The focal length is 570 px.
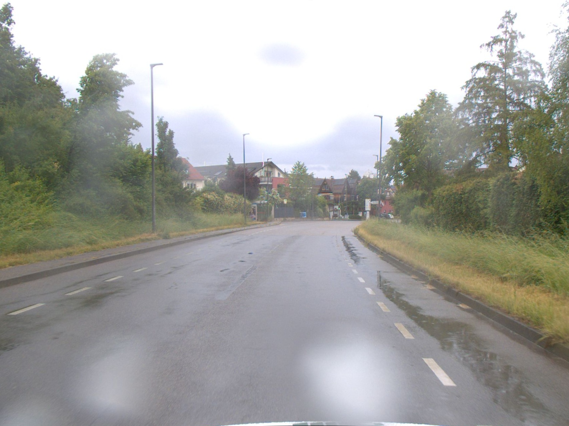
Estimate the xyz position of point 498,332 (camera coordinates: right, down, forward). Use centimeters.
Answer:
(283, 151, 749)

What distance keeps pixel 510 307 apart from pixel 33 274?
9568 mm

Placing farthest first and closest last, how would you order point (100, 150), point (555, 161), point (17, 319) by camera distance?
point (100, 150) > point (555, 161) > point (17, 319)

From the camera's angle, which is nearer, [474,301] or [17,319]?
[17,319]

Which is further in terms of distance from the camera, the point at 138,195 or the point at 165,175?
the point at 165,175

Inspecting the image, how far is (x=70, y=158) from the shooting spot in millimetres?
26660

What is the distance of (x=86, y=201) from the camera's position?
24.8 metres

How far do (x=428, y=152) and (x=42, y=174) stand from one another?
34663mm

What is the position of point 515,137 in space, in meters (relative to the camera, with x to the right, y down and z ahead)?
(6.74, -2.10, 16.47)

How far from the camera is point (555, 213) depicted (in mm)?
17773

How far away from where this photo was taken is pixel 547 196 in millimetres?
15772

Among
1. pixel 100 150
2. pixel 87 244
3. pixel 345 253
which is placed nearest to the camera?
pixel 87 244

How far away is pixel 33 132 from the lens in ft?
85.0

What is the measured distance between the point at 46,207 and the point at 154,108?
31.9 feet

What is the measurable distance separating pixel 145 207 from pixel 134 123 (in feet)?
17.3

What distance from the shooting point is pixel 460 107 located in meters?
34.1

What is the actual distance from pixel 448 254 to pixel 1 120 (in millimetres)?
19162

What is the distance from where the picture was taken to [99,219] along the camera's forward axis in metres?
25.2

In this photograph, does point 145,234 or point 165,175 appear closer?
point 145,234

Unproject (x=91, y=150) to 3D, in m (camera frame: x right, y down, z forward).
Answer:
(-8.78, -2.73, 26.60)

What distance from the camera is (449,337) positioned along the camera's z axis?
23.7 ft

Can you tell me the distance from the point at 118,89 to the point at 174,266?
13.9 meters

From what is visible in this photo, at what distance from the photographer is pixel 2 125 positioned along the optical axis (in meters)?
24.2
